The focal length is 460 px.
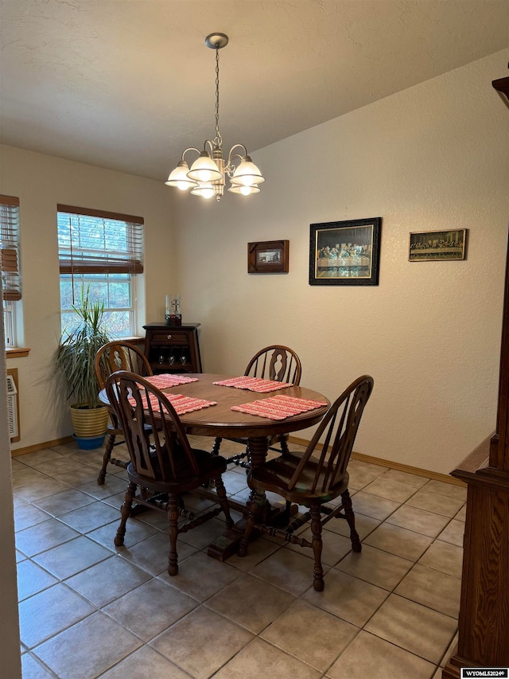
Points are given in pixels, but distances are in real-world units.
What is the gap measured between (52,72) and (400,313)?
9.01 ft

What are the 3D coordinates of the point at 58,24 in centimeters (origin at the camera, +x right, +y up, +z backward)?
(-95, 153, -222)

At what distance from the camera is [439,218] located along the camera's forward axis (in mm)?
3209

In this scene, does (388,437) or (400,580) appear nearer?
(400,580)

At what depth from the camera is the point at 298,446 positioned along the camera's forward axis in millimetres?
4070

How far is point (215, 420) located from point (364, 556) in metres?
1.09

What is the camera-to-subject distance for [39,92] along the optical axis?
2818mm

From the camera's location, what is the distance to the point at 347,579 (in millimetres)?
2186

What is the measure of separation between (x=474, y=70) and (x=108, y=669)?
377 centimetres

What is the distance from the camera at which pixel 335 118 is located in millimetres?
3633

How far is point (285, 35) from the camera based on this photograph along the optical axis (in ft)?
8.15

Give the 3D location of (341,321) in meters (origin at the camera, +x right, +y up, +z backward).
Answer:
(0.72, 0.14, -3.77)

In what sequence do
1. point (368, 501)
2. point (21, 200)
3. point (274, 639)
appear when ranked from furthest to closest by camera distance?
point (21, 200) > point (368, 501) > point (274, 639)

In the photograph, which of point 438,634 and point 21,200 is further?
point 21,200

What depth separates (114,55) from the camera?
2.52m

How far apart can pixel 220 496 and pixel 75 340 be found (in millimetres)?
2107

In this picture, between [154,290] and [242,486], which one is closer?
[242,486]

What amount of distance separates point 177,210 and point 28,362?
2172 millimetres

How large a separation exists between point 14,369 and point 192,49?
8.68ft

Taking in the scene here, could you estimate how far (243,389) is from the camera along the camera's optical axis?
289cm

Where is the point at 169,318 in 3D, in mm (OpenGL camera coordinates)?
(-827, 210, -4461)

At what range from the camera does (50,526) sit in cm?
263

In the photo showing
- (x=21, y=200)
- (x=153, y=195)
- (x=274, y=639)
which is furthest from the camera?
(x=153, y=195)
